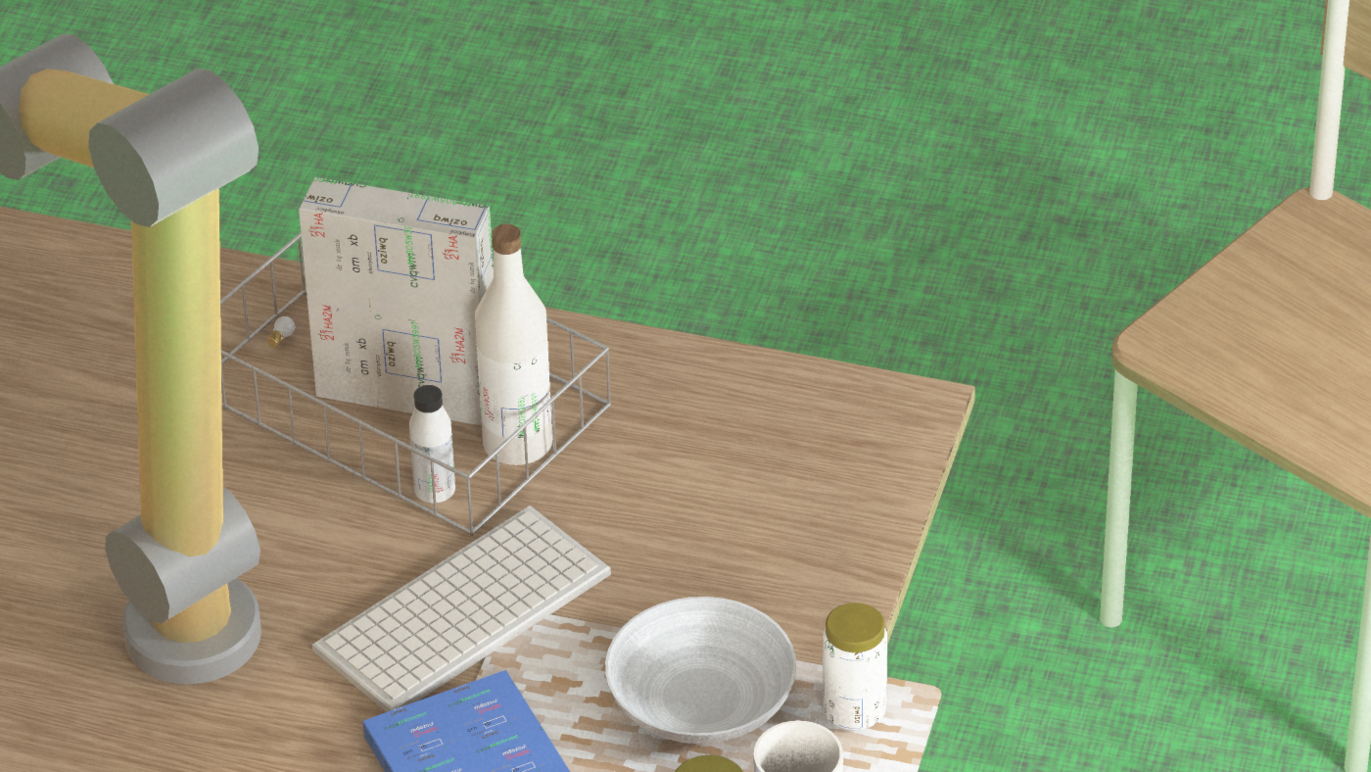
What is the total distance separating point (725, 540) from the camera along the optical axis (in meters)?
5.137

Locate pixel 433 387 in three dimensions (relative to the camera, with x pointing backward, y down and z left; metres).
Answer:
(-5.114, 0.002, 0.268)

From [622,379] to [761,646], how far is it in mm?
460

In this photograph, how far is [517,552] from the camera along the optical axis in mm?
5105

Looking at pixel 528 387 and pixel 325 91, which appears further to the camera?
pixel 325 91

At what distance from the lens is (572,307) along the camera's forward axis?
255.38 inches

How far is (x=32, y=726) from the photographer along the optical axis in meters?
4.955

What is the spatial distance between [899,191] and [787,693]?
1.854 m

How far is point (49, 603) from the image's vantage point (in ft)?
16.681

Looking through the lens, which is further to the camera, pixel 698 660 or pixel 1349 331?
pixel 1349 331

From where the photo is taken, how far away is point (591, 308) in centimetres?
648.5

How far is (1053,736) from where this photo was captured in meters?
5.900

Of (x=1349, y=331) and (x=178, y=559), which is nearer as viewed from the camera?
(x=178, y=559)

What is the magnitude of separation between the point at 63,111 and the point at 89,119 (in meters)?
0.080

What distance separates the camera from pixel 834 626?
485.8 centimetres

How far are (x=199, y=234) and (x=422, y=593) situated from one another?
64.7 cm

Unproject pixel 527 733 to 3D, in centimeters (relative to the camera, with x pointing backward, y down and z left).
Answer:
(-490.2, 35.3, 16.1)
